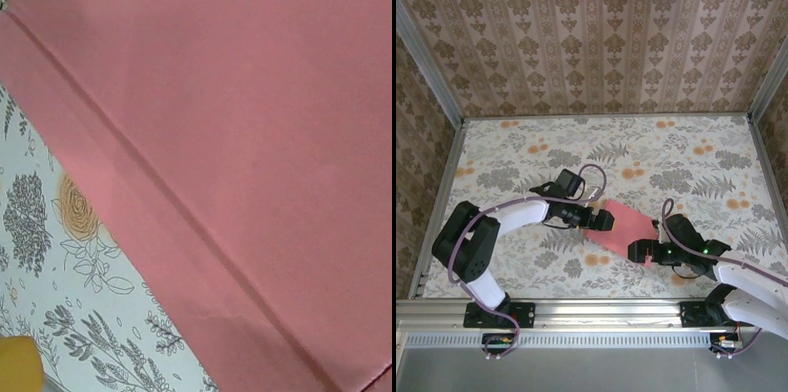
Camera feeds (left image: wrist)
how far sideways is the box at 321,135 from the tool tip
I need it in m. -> right 0.018
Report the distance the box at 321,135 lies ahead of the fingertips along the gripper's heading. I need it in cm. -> 2.2
